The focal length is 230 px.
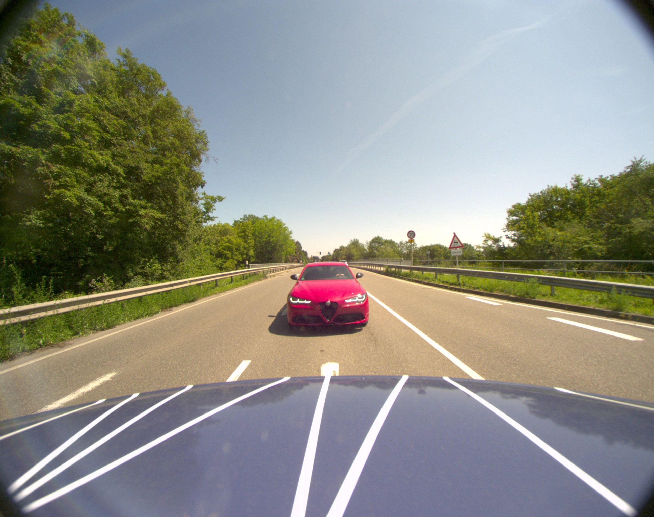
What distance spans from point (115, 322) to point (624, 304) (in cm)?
1272

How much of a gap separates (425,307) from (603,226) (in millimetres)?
20906

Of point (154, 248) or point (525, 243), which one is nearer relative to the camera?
point (154, 248)

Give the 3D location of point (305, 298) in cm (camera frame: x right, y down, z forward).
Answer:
(-48, 79, 486)

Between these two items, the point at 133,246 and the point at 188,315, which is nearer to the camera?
the point at 188,315

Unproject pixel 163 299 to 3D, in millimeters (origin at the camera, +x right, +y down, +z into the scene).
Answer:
(-5747, 1325, 8028)

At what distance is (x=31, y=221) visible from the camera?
862 centimetres

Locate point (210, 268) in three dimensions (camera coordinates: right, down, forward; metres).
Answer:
(-8.03, 0.54, 15.69)

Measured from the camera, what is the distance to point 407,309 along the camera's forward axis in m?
7.26

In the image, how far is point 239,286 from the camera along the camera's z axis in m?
13.9

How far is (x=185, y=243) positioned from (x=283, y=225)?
51070 mm

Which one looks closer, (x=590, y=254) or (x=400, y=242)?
(x=590, y=254)

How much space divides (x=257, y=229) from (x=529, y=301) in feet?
192

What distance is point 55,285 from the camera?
8.90 meters

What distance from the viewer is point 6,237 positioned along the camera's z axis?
666 centimetres

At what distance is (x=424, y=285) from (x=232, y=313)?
1020cm

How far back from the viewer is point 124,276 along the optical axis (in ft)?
33.4

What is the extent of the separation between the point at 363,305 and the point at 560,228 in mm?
27685

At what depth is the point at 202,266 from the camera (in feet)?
49.0

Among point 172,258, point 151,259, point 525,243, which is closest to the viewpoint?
point 151,259

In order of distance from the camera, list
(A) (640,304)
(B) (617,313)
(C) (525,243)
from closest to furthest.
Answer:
(B) (617,313) → (A) (640,304) → (C) (525,243)

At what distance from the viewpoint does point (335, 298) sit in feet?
16.1

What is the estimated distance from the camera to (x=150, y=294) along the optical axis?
24.2 feet
